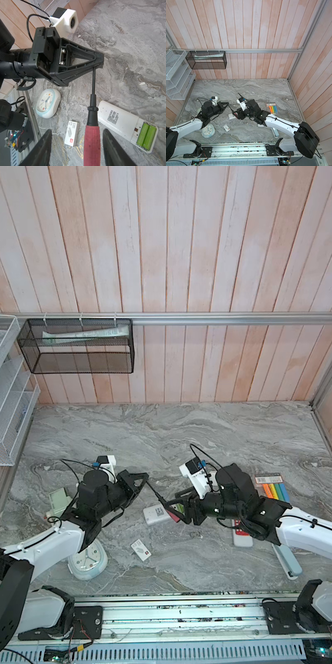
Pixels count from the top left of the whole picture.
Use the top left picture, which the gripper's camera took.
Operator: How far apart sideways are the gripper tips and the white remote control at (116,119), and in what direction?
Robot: From here, 9.6 cm right.
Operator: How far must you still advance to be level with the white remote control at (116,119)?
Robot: Something like 9.6 cm.
